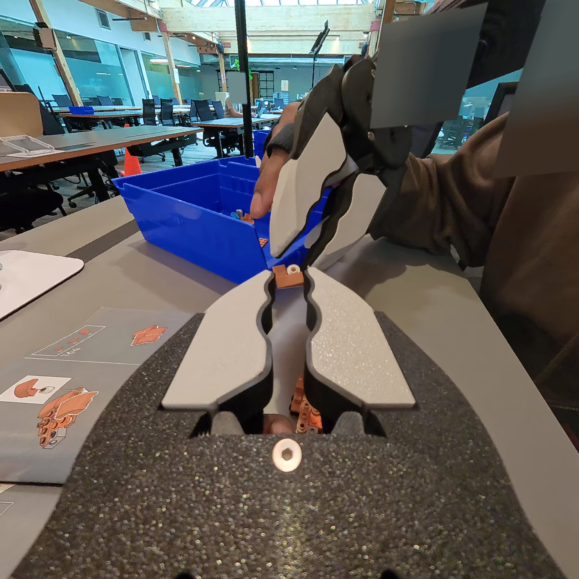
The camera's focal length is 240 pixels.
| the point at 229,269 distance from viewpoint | 320 millimetres |
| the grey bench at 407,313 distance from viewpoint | 299 millimetres |
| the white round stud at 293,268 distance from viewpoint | 145 millimetres |
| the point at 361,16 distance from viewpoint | 4913 millimetres |
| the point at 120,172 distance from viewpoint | 3758 millimetres |
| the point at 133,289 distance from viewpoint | 322 millimetres |
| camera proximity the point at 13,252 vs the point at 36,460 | The point at 36,460 |
